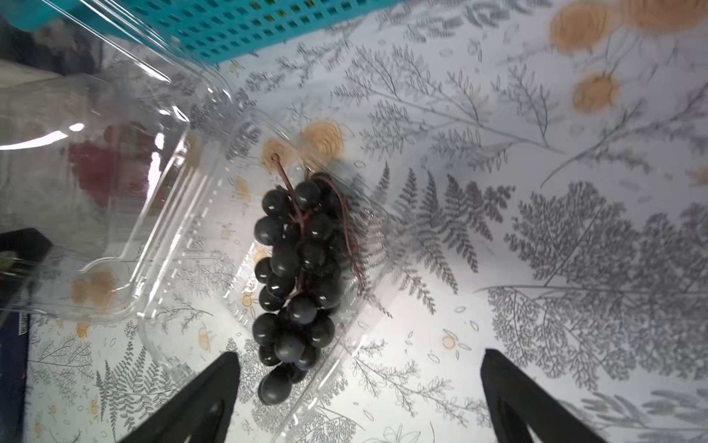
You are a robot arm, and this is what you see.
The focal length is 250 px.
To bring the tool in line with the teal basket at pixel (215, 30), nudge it left.
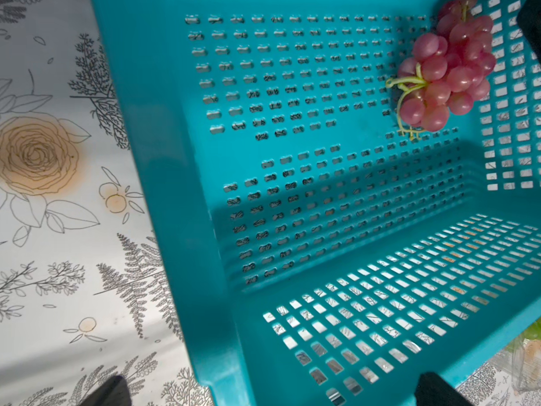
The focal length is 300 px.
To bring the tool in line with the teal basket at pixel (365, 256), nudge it right.
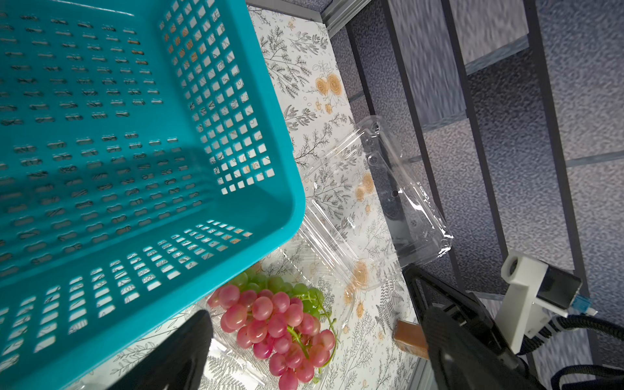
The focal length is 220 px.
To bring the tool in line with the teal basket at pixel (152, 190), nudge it left.
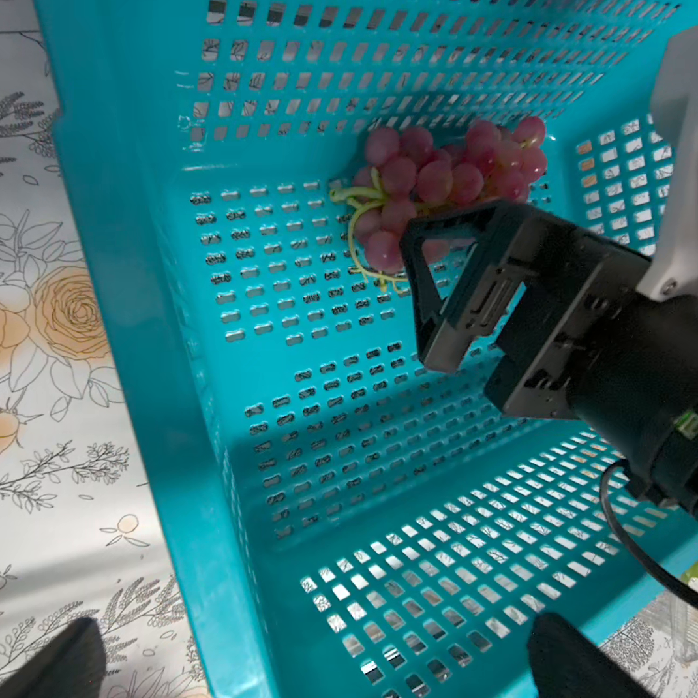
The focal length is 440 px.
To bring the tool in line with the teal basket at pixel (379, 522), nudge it right.
